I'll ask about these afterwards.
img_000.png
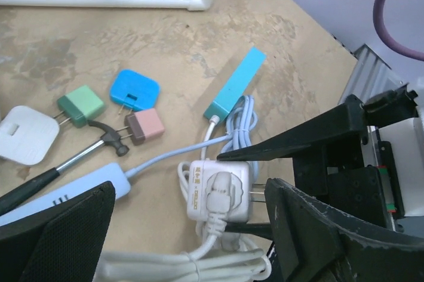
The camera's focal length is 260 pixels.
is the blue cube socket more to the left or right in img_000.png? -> left
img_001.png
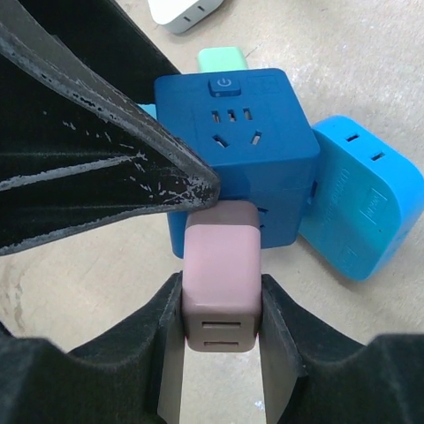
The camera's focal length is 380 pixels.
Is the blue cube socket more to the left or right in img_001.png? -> right
